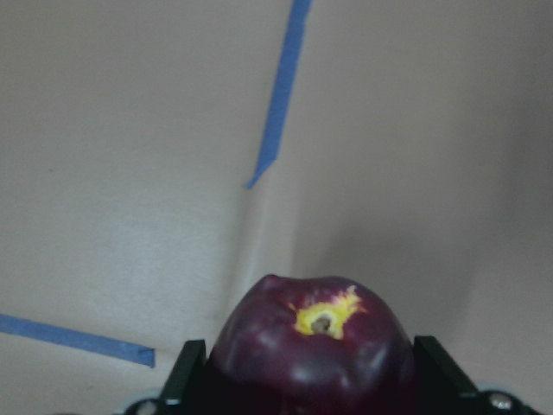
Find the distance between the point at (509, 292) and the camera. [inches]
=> 8 in
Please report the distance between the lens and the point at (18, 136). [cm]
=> 22 cm
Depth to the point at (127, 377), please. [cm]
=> 22 cm
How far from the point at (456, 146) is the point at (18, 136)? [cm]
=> 24 cm
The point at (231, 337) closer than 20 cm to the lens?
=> yep
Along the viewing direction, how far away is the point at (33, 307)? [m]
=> 0.22 m
